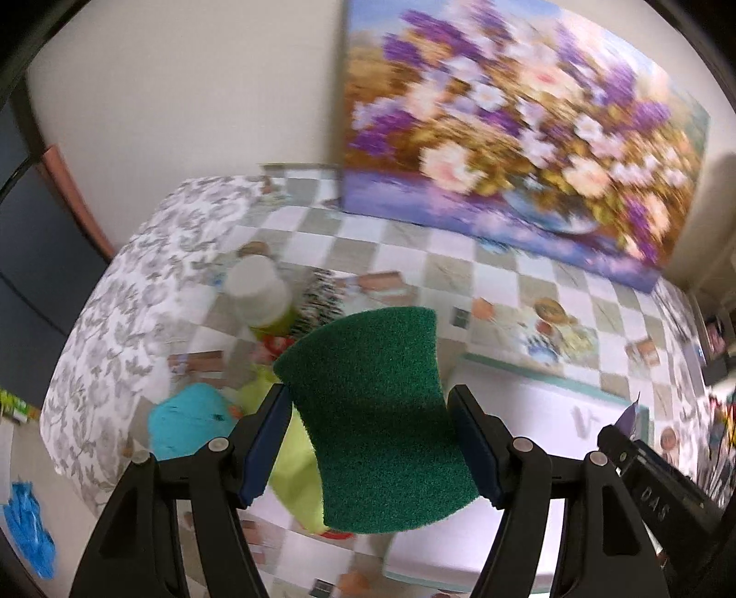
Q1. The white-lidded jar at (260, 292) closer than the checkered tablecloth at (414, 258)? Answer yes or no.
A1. yes

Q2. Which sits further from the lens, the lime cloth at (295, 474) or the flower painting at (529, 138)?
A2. the flower painting

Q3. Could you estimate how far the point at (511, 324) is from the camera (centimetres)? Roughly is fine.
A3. about 31 centimetres

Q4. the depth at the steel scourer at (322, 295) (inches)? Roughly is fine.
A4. about 11 inches

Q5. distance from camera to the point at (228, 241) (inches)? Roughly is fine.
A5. about 16 inches

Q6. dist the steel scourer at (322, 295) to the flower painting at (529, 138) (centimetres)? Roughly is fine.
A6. about 33 centimetres

